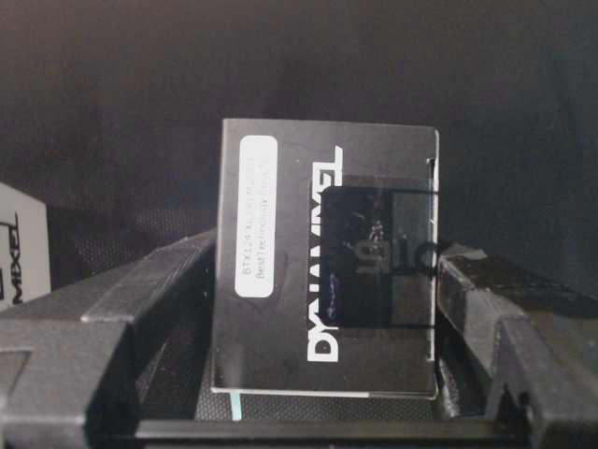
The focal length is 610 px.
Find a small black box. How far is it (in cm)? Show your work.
Location: (329, 205)
Endpoints: (323, 395), (331, 123)
Apparent span = √((331 - 323)² + (395 - 123)²) = 272 px
True span ≈ 6.0 cm
Depth = focal length × true span / apparent span = 610 × 6.0 / 272 = 13.5 cm
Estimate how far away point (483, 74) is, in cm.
19.2
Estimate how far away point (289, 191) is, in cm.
13.6
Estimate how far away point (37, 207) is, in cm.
16.7
